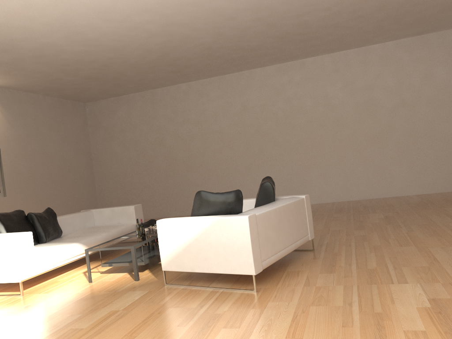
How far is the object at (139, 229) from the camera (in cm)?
536.1
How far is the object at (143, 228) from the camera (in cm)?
547.0
